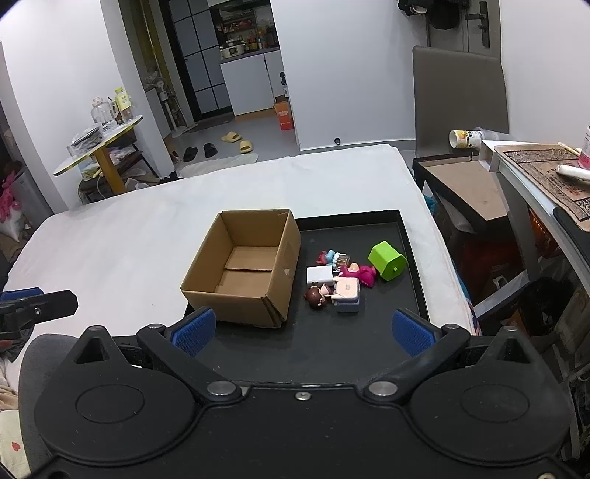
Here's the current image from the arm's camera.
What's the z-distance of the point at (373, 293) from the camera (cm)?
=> 44.9 cm
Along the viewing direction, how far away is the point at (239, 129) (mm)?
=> 2507 mm
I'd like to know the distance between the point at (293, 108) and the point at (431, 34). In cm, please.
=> 99.5 cm
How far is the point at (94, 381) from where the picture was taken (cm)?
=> 4.7 cm
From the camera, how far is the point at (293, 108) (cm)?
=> 157.9 cm
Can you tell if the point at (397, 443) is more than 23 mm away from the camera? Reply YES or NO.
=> YES
